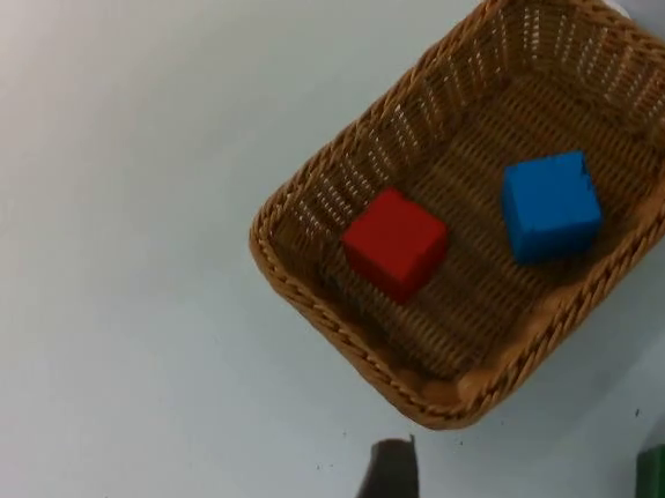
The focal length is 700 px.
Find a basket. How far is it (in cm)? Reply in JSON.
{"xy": [533, 77], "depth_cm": 53.3}
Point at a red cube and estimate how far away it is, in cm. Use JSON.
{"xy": [394, 243], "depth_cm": 44.3}
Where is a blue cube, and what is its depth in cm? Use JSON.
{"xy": [548, 199], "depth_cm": 44.1}
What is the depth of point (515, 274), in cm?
48.4
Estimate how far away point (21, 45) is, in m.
0.603
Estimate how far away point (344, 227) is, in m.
0.504
